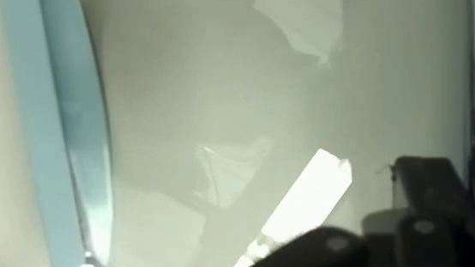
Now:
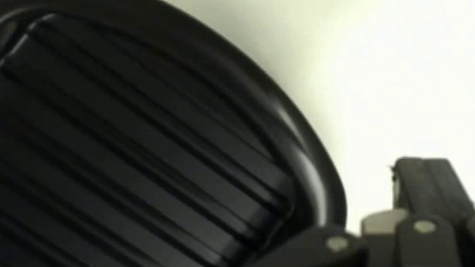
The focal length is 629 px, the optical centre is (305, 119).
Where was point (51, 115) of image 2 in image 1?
out of view
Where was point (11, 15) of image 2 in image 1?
out of view
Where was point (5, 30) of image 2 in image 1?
out of view
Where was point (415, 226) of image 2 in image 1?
on the gripper
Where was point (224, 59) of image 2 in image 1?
out of view
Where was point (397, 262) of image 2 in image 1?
on the gripper
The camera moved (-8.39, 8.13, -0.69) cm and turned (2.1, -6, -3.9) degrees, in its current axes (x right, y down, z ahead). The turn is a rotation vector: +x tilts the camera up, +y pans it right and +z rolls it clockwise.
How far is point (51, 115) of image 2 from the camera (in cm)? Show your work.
Match in image 1: out of view, so can't triangulate
Estimated depth ≈ 23.6 cm
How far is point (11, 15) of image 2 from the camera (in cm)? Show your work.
Match in image 1: out of view, so can't triangulate
Estimated depth ≈ 20.1 cm
